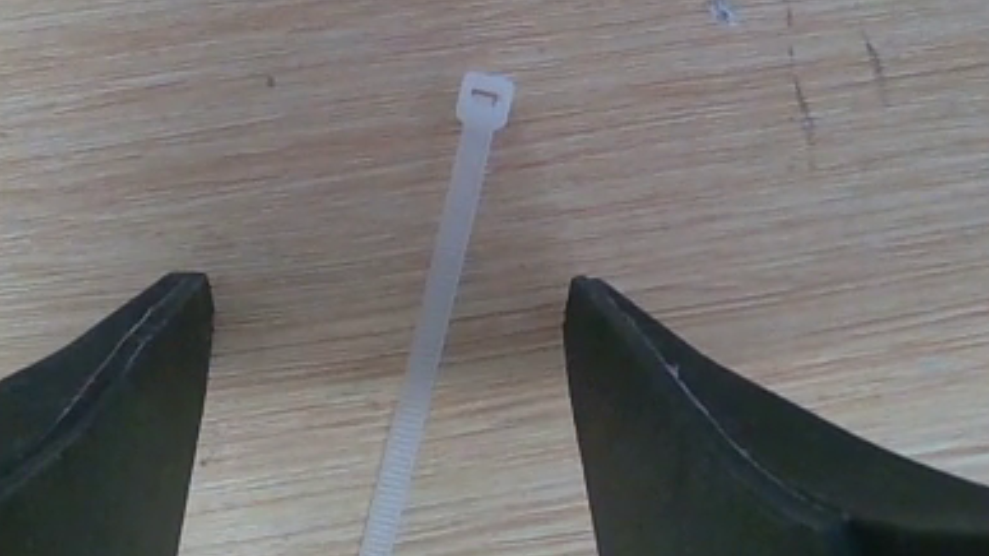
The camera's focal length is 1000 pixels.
| the pale straight strip seen at (488, 95) z-depth | 15.4 centimetres. |
| sideways offset of the pale straight strip seen at (488, 95) from fingertips | Right by 1.7 centimetres. |
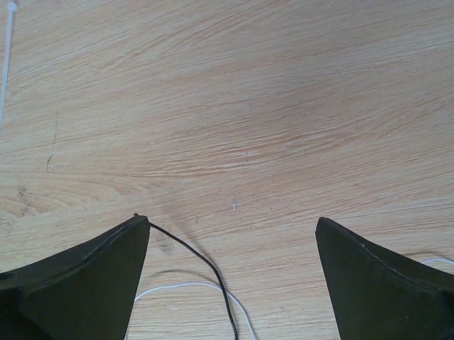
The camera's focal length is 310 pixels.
| the pale straight strip seen at (8, 58) z-depth | 31.2 centimetres. |
| sideways offset of the pale straight strip seen at (8, 58) from fingertips | Left by 23.6 centimetres. |
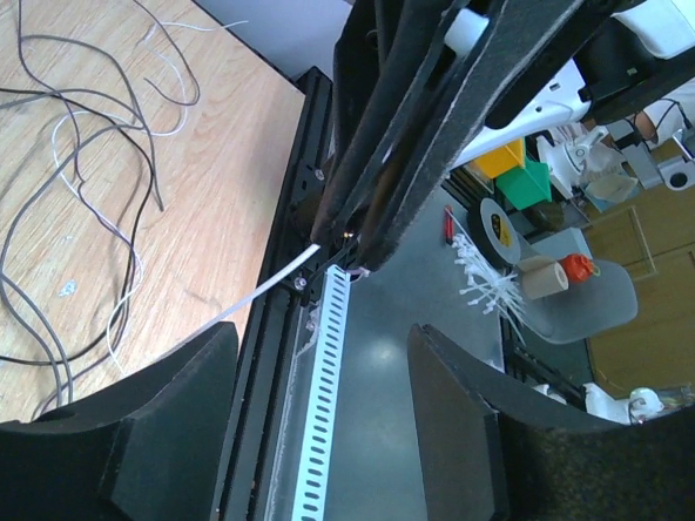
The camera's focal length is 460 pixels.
| the white slotted strip seen at (308, 515) z-depth | 45.0 centimetres. |
